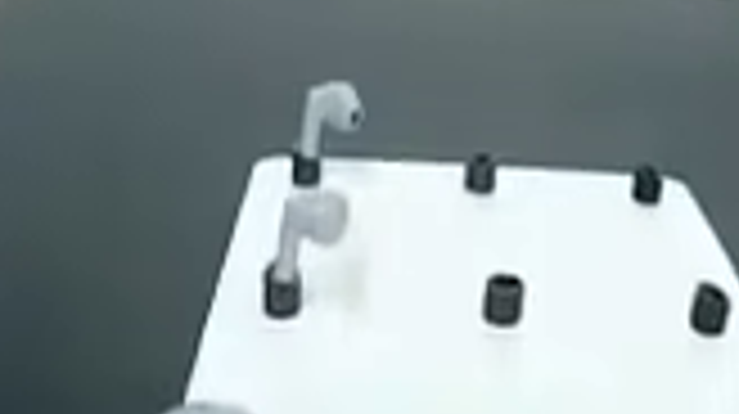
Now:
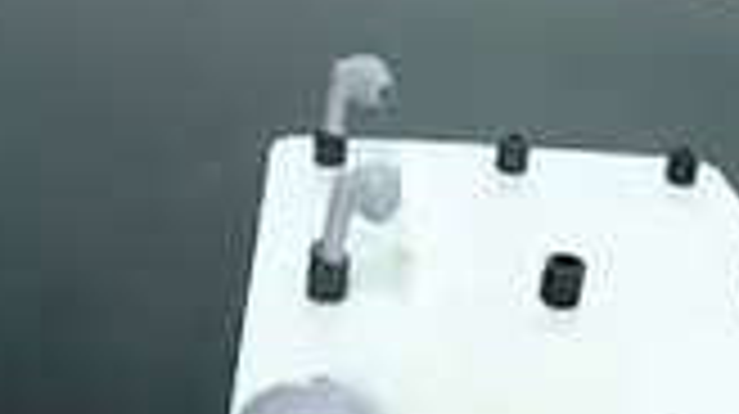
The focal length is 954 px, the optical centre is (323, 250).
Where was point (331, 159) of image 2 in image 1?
[306, 180]
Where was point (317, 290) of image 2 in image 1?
[272, 307]
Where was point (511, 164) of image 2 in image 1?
[478, 183]
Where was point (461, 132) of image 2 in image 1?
[436, 152]
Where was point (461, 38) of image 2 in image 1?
[449, 57]
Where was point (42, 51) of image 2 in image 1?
[49, 72]
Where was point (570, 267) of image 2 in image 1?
[510, 287]
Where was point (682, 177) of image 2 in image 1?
[647, 195]
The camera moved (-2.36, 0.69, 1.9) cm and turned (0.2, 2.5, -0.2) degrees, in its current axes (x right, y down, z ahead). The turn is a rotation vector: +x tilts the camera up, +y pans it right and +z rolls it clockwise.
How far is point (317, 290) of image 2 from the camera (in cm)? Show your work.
In image 1: (272, 307)
Lens distortion: small
Without the rotation = (272, 307) rotated by (-0.2, -2.5, 0.2) degrees = (230, 310)
Disparity in x = 230 - 317 = -87 px
Pixels from centre = 230 - 323 = -93 px
Depth = (focal length × move right - pixels from centre × move ahead) / disparity = (954 × (-2.36) - (-93) × 1.9) / (-87) = (-2251.44 - (-176.7)) / (-87) = -2074.74 / (-87) = 23.8 cm
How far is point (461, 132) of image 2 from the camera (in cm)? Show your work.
In image 1: (436, 152)
Lens distortion: small
Without the rotation = (436, 152) rotated by (-0.2, -2.5, 0.2) degrees = (394, 156)
Disparity in x = 394 - 461 = -67 px
Pixels from centre = 394 - 323 = 71 px
Depth = (focal length × move right - pixels from centre × move ahead) / disparity = (954 × (-2.36) - 71 × 1.9) / (-67) = (-2251.44 - 134.9) / (-67) = -2386.34 / (-67) = 35.6 cm
